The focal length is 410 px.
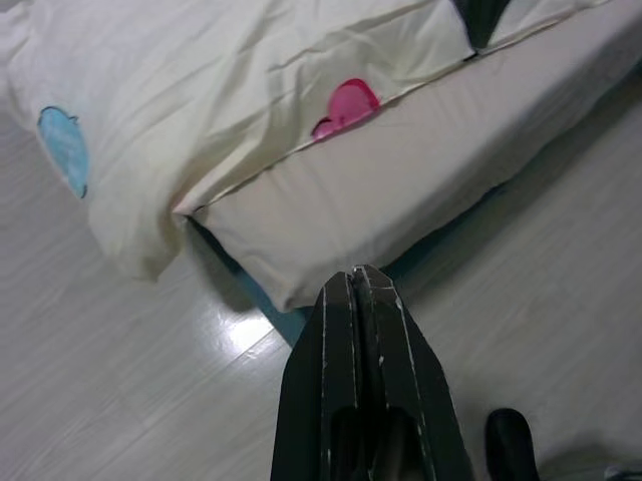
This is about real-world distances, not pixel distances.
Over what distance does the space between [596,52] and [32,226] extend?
1.009 metres

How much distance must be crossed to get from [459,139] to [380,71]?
0.107m

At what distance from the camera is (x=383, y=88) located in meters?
0.420

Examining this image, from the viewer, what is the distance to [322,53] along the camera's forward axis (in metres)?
0.376

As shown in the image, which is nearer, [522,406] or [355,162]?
[355,162]

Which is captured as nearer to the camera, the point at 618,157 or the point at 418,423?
the point at 418,423

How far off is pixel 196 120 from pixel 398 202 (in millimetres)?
207

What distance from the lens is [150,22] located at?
388 mm

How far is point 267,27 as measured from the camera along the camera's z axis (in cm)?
37.2

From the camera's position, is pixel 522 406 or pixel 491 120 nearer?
pixel 491 120

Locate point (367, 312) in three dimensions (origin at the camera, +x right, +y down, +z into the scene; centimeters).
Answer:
(0.8, 1.4, 8.3)

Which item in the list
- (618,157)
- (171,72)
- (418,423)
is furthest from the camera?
(618,157)

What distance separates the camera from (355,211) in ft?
1.349

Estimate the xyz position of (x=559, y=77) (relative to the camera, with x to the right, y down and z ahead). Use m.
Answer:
(0.250, -0.180, 0.449)

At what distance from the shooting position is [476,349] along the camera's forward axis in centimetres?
78.8

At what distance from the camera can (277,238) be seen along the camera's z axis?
1.321 feet

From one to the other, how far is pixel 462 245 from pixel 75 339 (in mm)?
800

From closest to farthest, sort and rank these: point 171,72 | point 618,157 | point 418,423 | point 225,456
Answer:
point 418,423
point 171,72
point 225,456
point 618,157

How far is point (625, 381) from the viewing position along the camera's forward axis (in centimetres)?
79.6

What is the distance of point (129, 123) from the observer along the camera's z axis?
38.4 cm

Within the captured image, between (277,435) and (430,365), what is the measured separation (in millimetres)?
28

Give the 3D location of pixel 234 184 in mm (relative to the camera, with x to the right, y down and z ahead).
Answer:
(-96, -57, 407)

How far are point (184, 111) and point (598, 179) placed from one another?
89.2 cm
